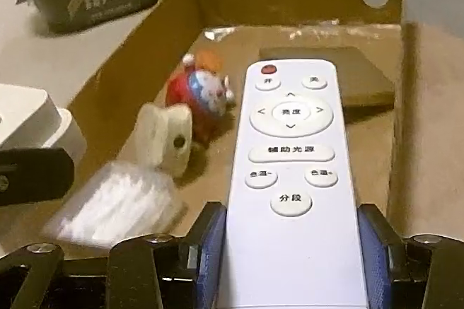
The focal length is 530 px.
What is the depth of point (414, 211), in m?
0.303
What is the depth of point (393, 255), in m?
0.099
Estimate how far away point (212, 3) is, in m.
0.517
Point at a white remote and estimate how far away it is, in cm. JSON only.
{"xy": [290, 290], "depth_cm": 11.5}
